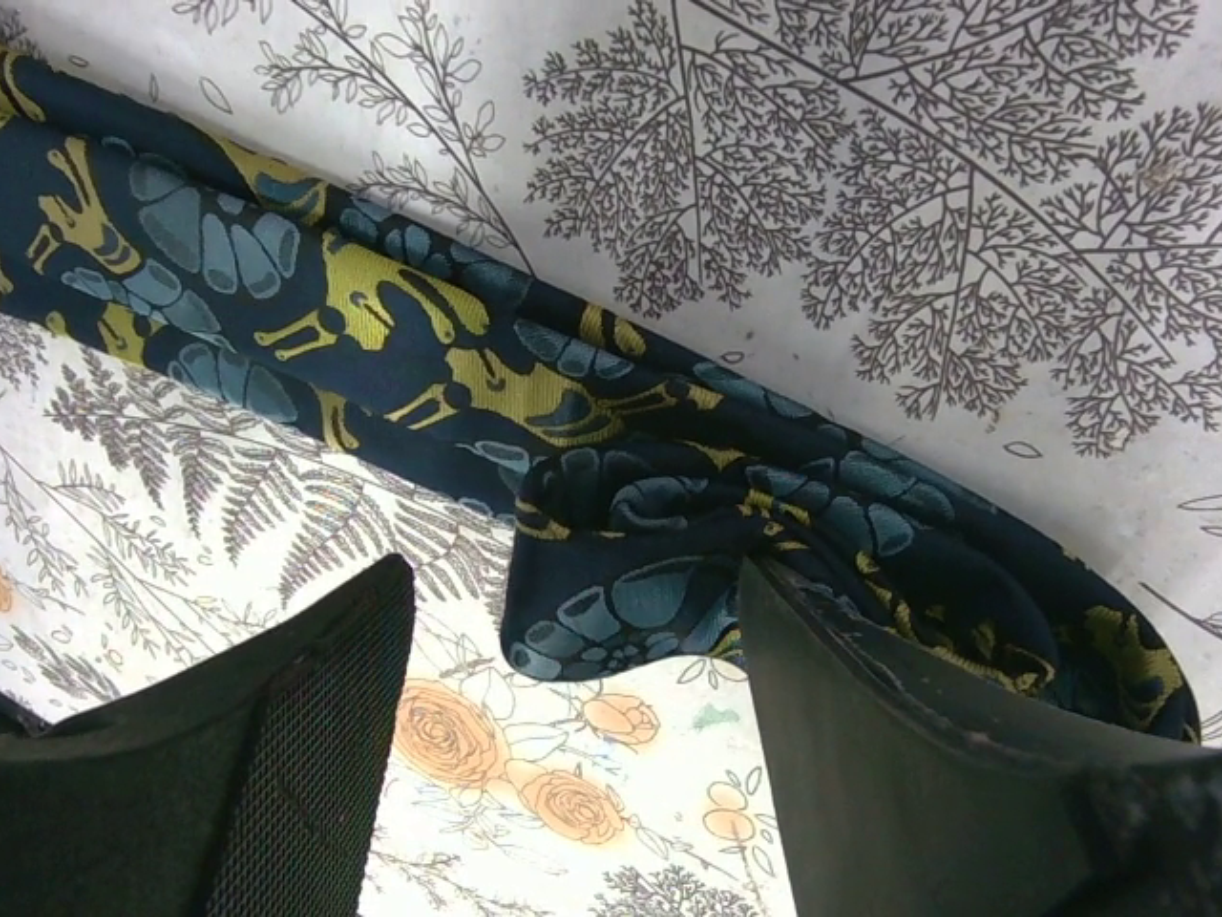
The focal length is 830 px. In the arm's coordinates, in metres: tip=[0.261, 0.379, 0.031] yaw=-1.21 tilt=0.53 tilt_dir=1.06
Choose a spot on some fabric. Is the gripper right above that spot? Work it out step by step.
Fabric: pixel (167, 247)
Where the gripper would land: (578, 569)
Error right in the picture ≈ -0.088 m
Error up in the picture ≈ 0.050 m
Picture right, in the arm's axes = (cos(yaw), sin(yaw)) = (cos(-1.21), sin(-1.21)) = (0.353, -0.936)
Picture up, in the arm's axes = (-sin(yaw), cos(yaw)) = (0.936, 0.353)
Move = error right · picture right + error up · picture up = -0.088 · (0.353, -0.936) + 0.050 · (0.936, 0.353) = (0.016, 0.100) m
New position = tip + move = (0.261, 0.379) + (0.016, 0.100) = (0.277, 0.479) m
Distance to move = √(0.016² + 0.100²) = 0.101 m
Lined up (within 0.02 m)? 0.101 ≥ 0.02, so no
